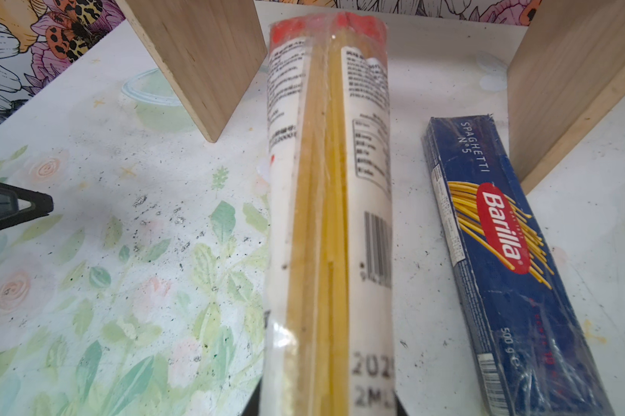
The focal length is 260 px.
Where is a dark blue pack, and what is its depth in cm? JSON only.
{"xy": [511, 264], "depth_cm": 20.2}
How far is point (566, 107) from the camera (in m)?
0.209
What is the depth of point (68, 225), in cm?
32.8
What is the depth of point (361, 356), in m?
0.058
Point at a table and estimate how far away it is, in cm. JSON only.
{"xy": [81, 200], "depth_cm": 34.4}
